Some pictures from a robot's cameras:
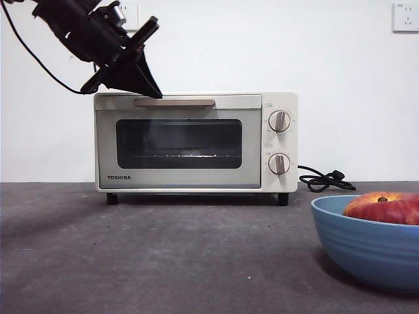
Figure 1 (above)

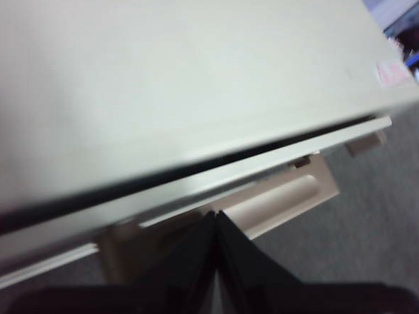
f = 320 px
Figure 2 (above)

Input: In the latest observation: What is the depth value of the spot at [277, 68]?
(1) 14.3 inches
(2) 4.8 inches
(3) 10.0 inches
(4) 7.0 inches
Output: (4) 7.0 inches
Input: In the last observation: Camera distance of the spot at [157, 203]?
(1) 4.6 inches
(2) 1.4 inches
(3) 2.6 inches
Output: (1) 4.6 inches
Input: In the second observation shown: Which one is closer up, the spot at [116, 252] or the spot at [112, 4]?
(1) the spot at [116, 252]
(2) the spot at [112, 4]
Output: (1) the spot at [116, 252]
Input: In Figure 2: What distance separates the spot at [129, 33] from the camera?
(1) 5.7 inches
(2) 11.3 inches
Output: (1) 5.7 inches
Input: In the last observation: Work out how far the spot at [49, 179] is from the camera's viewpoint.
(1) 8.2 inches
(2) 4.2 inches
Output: (2) 4.2 inches
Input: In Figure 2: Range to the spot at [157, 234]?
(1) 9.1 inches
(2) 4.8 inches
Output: (2) 4.8 inches
